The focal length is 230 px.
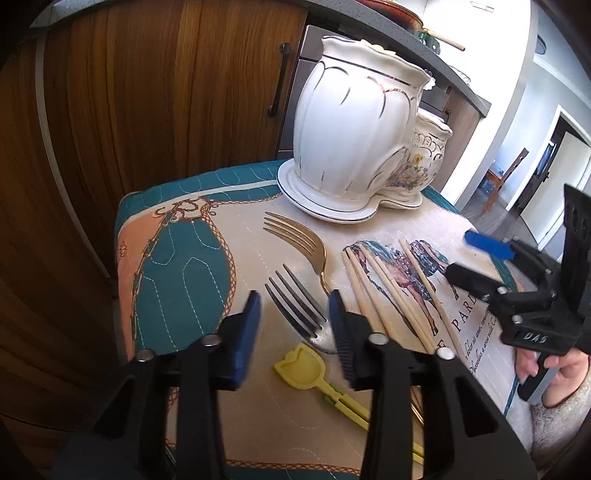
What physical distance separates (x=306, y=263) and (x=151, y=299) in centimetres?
11.1

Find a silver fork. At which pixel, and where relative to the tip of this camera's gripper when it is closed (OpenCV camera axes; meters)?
[296, 301], offset (0.002, 0.004, 0.014)

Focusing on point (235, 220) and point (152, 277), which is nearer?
point (152, 277)

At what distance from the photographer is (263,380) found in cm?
10.6

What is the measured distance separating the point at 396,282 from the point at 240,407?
0.149m

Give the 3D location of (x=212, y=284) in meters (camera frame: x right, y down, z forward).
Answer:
(-0.050, 0.027, 0.136)

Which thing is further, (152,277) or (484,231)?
(484,231)

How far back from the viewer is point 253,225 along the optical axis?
179 mm

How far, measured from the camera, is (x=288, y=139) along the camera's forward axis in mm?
457

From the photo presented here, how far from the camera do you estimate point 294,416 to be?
0.309ft

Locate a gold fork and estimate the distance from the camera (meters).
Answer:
(299, 236), 0.181 meters

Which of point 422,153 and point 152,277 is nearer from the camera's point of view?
point 152,277

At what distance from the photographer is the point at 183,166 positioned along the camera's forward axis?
0.389 meters

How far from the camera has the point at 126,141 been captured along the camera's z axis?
0.289 m

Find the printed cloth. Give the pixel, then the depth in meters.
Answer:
(177, 266), 0.136 meters

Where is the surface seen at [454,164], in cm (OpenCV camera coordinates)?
(84.0, -40.6, 90.9)

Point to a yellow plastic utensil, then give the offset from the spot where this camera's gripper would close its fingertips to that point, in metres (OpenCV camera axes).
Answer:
(318, 380), offset (0.014, 0.041, -0.023)

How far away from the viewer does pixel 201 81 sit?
0.933 ft

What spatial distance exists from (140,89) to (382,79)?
357 mm

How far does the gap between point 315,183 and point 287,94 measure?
0.306 metres

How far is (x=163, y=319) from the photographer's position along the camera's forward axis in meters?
0.111
